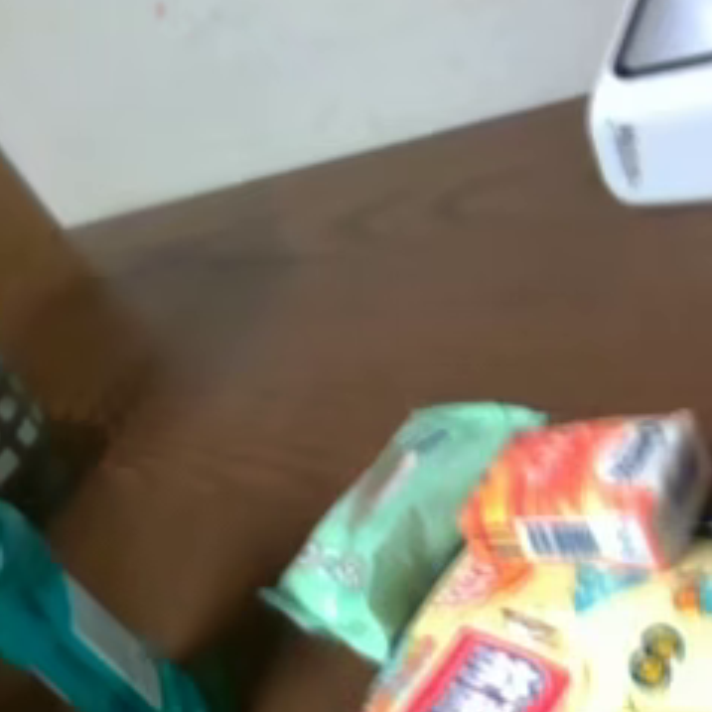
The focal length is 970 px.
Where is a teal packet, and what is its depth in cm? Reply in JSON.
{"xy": [382, 540], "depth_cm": 36.5}
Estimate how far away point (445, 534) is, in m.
0.368
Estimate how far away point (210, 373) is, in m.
0.633
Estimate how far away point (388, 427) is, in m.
0.480
